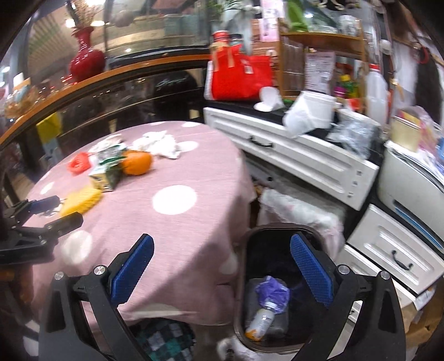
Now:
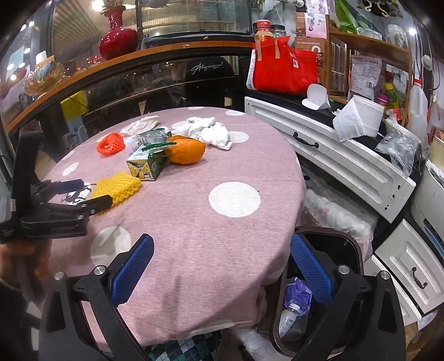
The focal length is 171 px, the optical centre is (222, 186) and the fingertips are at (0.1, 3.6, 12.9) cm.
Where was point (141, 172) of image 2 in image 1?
[101, 184]
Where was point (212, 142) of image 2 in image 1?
[161, 153]
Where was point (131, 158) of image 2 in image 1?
[92, 173]
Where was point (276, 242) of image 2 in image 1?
[205, 232]
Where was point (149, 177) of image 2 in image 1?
[108, 189]
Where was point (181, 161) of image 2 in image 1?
[133, 172]
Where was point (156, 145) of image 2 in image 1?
[111, 159]
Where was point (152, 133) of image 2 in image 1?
[109, 150]
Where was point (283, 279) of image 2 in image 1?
[241, 275]
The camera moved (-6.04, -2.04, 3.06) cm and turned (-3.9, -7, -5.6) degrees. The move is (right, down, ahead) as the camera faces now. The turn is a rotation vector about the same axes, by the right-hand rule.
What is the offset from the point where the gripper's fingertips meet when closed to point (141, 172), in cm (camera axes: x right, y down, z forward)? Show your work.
In image 1: (101, 184)
Lens distortion: too large to triangulate
Depth by eye ≈ 26.5 cm
Right of the camera ≈ -13.8 cm
Down from the camera ≈ -2.4 cm
From the fingertips = (right, down, depth) − fingertips = (-13.8, -2.4, 26.5) − (0.1, 3.6, 12.9) = (-13.9, -6.0, 13.6) cm
Between the fingers? no
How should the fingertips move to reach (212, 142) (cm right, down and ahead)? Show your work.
In image 1: (161, 153)
Lens distortion: too large to triangulate
Depth by eye ≈ 34.5 cm
Right of the camera ≈ -2.1 cm
Down from the camera ≈ -9.1 cm
From the fingertips = (right, down, depth) − fingertips = (-2.1, -9.1, 34.5) − (0.1, 3.6, 12.9) = (-2.2, -12.7, 21.6) cm
Between the fingers? no
